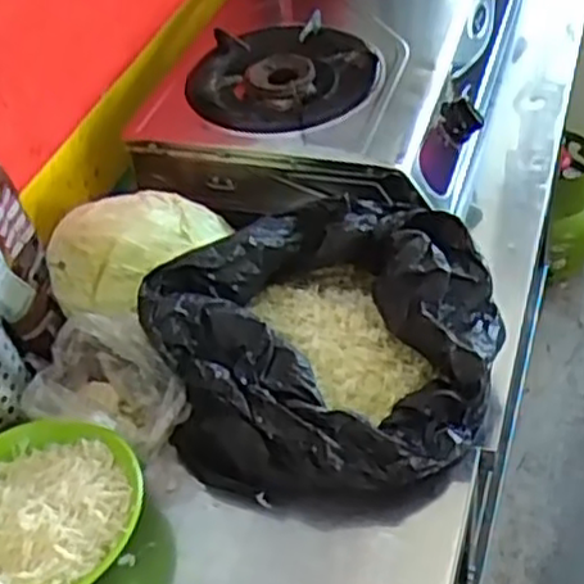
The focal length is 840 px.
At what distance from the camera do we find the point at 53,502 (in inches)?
26.96

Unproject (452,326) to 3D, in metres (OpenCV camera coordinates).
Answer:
(0.139, 0.030, 0.723)

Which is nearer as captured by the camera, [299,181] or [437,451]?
[437,451]

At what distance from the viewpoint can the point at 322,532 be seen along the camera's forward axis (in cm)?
70.0

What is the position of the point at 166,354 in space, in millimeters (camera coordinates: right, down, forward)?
(-106, 54, 734)

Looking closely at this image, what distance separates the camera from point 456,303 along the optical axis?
0.731 metres

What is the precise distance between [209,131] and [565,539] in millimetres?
971

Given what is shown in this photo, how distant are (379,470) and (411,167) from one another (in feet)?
1.057

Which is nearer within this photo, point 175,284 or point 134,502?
point 134,502

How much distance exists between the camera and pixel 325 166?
2.853ft

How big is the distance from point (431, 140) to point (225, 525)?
45.2 cm

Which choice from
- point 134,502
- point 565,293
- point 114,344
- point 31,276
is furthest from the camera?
point 565,293

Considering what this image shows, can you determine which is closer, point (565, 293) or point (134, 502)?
point (134, 502)

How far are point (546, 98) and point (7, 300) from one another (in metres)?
0.673

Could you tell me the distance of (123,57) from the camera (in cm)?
103.4

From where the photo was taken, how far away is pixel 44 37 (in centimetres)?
88.9

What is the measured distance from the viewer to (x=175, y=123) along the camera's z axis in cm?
94.0

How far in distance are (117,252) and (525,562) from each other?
98.0cm

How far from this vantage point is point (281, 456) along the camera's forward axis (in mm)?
689

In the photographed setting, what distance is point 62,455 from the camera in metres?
0.726

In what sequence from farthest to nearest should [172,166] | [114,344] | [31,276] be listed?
[172,166]
[31,276]
[114,344]

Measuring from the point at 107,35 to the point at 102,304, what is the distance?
37.2 cm

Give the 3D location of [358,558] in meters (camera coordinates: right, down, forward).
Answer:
(0.053, 0.214, 0.666)
